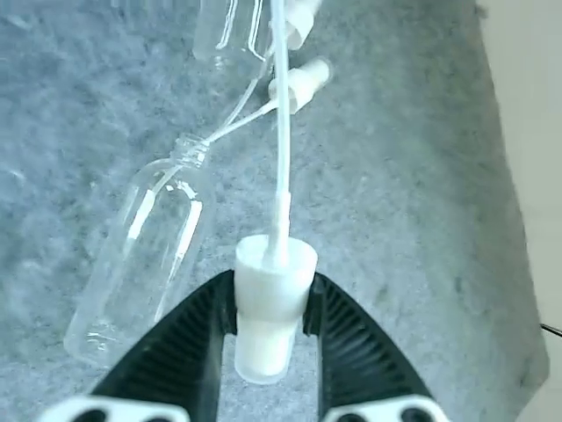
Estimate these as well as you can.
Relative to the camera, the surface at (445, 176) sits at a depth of 370 millimeters.
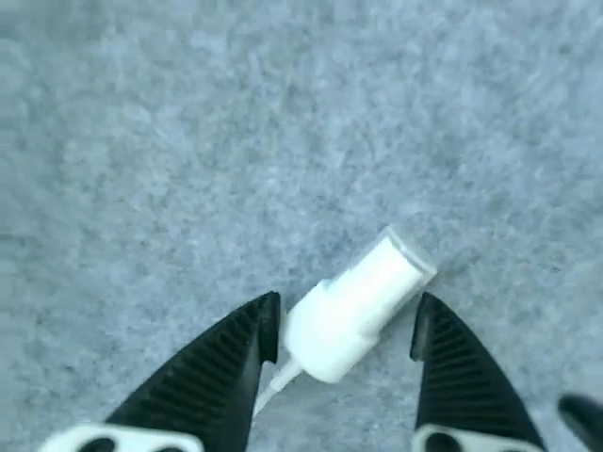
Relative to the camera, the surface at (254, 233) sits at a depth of 117 millimeters.
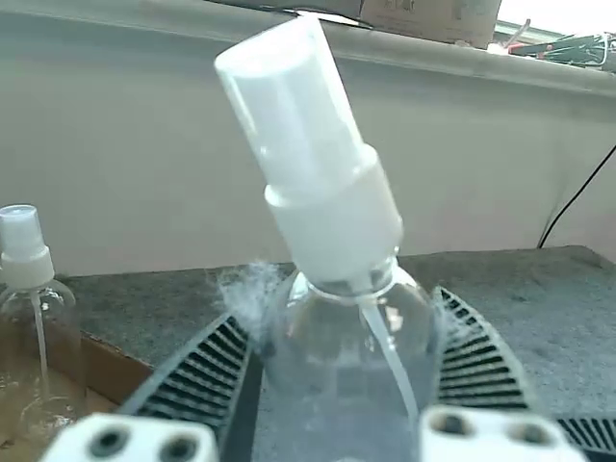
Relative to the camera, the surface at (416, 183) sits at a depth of 550 millimeters.
